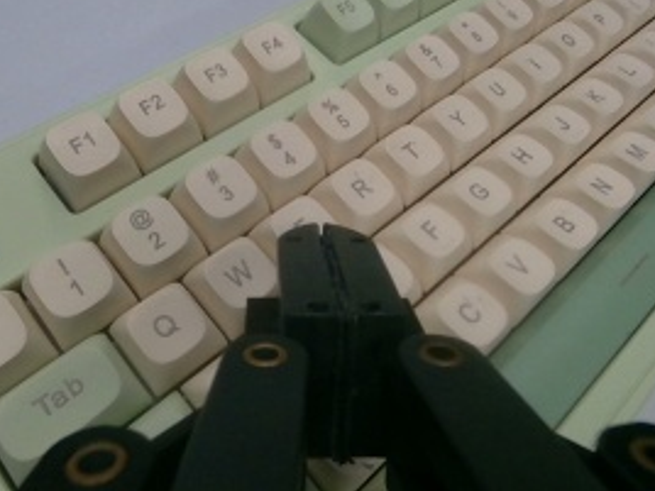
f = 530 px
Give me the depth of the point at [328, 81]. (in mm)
Approx. 151 mm.
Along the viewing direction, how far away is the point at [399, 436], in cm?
Approx. 7.3 cm.
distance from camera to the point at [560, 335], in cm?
Approx. 12.2 cm.
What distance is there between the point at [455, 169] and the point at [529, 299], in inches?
Approx. 1.6 in.
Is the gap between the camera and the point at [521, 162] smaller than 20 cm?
Yep.
